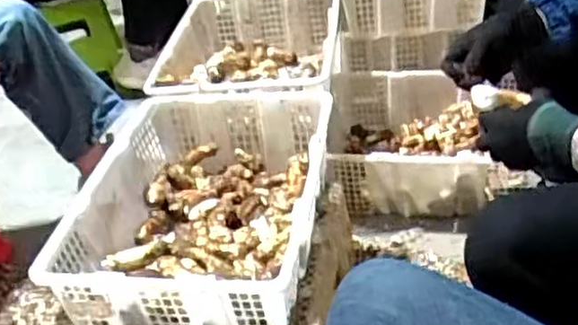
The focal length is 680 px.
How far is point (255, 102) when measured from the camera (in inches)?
47.92

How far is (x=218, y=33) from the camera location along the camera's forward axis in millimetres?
1616

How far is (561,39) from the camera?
0.893 metres

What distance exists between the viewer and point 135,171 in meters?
1.184

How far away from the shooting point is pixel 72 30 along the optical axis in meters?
2.253

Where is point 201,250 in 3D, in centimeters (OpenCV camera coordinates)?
(-13.4, 13.6, 105.1)

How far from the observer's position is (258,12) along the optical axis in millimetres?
1631

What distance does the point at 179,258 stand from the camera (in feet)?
3.368

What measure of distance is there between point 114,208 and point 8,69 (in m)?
0.386

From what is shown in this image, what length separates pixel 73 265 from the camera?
98.1cm

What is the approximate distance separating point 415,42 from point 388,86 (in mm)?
115

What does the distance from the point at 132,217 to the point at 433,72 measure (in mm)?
785

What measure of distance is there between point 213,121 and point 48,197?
22.79 inches

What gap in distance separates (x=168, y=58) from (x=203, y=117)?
307 millimetres

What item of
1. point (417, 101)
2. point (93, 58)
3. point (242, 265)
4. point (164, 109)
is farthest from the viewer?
point (93, 58)

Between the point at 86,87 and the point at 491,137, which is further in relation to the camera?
the point at 86,87

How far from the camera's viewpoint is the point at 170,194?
119.7cm

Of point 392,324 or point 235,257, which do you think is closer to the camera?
point 392,324

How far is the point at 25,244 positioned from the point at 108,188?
57.8 centimetres

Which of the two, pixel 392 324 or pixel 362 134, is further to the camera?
pixel 362 134

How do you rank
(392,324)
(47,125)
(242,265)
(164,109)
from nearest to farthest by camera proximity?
(392,324) → (242,265) → (164,109) → (47,125)

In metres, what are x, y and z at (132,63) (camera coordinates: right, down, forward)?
(-0.455, -0.288, 2.014)

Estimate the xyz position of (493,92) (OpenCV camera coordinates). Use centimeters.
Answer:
(25.7, -8.9, 85.0)
